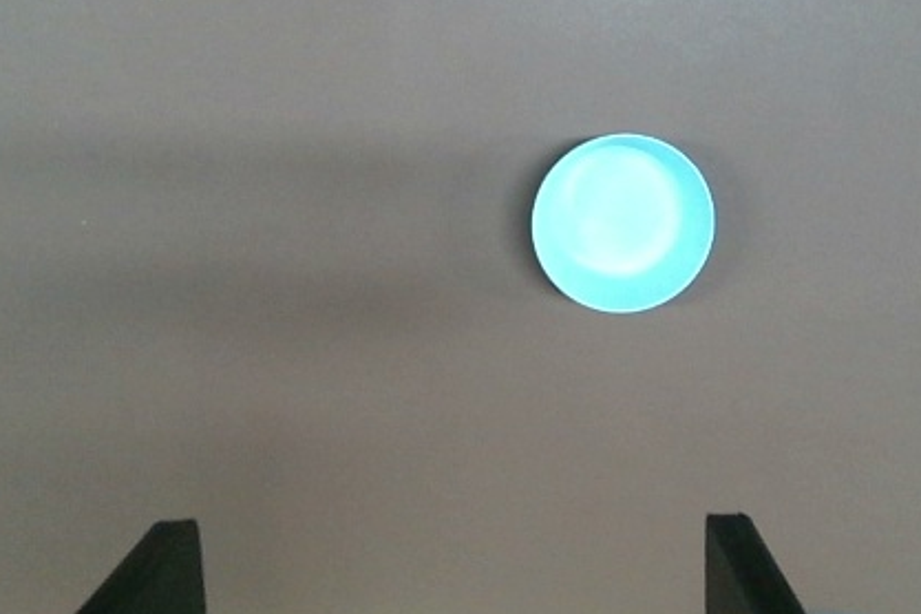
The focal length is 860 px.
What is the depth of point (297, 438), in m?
0.633
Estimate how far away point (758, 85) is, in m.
0.577
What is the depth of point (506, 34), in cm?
57.2
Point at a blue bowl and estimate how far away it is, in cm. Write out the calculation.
Position in the image: (621, 224)
Edges: (531, 224), (714, 224)
Size in pixels = 714 − 531 = 183 px
True size ≈ 12.2 cm
Depth = focal length × true size / size in pixels = 860 × 12.2 / 183 = 57.3 cm
